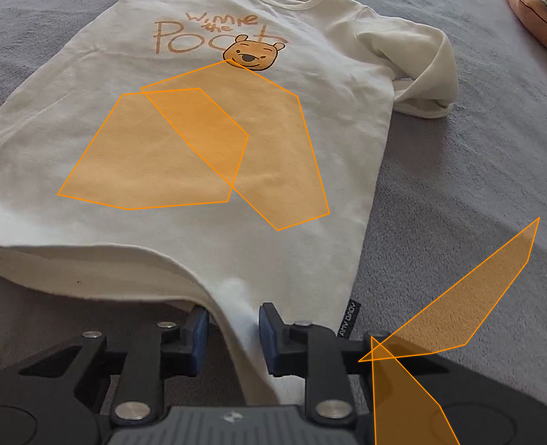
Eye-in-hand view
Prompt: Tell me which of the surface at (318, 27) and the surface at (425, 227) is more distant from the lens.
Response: The surface at (318, 27)

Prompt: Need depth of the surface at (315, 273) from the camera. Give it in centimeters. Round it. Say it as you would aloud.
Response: Twenty-one centimetres

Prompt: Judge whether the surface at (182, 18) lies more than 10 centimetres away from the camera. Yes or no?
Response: Yes

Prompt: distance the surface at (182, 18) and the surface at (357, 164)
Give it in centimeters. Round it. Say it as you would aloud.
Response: Twenty-four centimetres

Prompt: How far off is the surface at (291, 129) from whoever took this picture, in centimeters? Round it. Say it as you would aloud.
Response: Twenty-five centimetres

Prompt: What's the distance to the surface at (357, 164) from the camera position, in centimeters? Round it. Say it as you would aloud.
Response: Twenty-five centimetres

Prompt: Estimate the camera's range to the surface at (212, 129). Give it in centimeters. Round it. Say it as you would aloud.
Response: Twenty-five centimetres

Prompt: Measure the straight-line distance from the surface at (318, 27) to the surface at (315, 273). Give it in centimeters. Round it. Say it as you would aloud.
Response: Twenty-seven centimetres

